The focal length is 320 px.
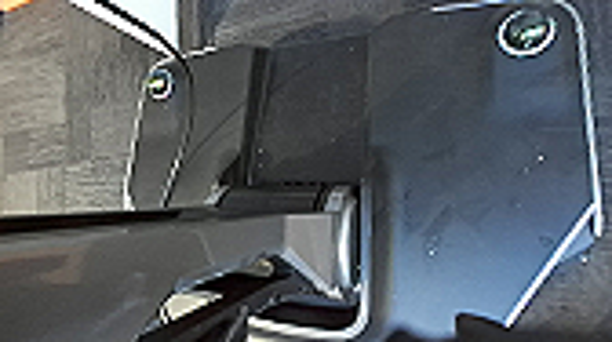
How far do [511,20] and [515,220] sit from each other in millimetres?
226

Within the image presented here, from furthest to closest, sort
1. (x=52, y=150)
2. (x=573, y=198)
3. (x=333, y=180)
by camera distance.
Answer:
(x=52, y=150) → (x=333, y=180) → (x=573, y=198)

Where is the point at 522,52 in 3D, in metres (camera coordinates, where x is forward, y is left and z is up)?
(0.355, -0.254, 0.136)

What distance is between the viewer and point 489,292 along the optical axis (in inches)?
13.01

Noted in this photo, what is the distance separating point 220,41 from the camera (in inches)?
33.34

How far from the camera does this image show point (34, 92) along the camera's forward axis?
1.118m

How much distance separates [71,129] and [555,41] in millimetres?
1240

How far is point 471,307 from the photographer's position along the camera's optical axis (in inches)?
13.16

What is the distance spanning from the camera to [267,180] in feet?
1.558

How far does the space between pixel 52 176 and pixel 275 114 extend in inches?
38.16

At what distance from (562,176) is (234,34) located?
0.763 meters

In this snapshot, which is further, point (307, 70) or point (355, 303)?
point (307, 70)

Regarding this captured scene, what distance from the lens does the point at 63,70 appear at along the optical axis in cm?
107.0

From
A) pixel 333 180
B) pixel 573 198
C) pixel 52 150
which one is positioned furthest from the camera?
pixel 52 150

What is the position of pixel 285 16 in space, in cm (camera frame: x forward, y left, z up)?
(78.0, 2.8, 38.8)

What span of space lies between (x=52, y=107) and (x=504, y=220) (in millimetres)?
1321

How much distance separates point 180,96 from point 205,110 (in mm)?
64

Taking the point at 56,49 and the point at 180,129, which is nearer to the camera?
the point at 180,129

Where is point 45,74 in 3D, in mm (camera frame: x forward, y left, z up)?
(1102, 878, 347)

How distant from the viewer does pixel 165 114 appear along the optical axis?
54.5 cm

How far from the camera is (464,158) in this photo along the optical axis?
36.2 cm

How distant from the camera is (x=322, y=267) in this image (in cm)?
29.5

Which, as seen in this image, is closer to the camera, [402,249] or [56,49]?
[402,249]
